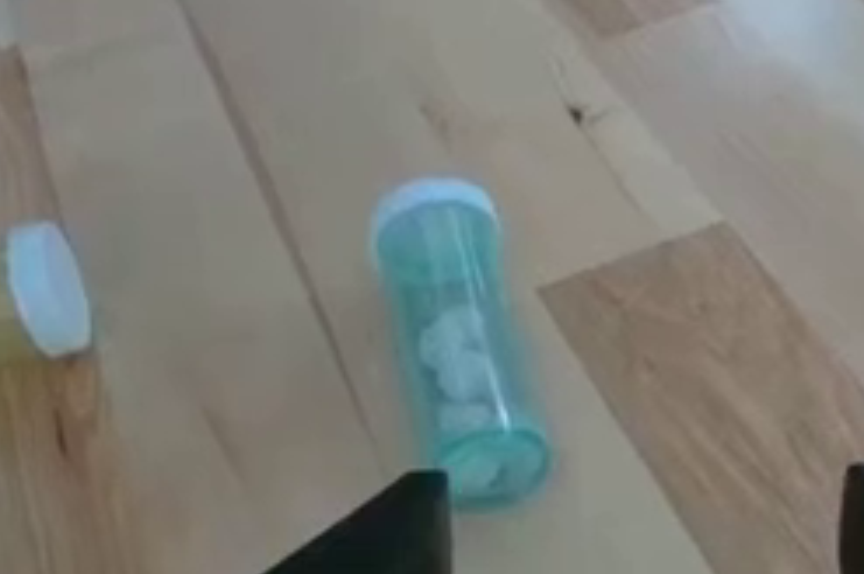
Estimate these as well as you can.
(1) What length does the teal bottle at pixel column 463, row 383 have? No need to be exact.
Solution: 0.07 m
